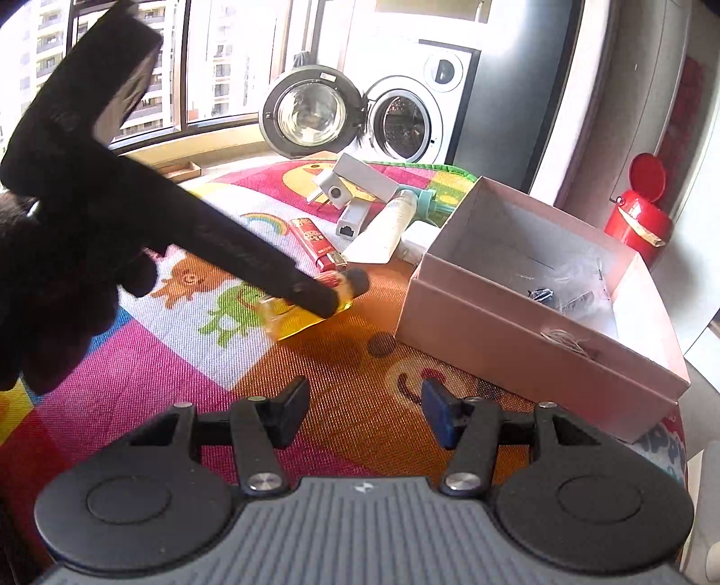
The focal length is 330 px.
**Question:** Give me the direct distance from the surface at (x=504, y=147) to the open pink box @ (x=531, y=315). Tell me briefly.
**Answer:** About 1.174 m.

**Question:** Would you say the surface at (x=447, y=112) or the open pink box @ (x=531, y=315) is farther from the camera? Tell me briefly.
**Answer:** Probably the surface at (x=447, y=112).

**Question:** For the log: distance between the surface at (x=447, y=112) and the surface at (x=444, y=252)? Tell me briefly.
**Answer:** Roughly 1.220 m.

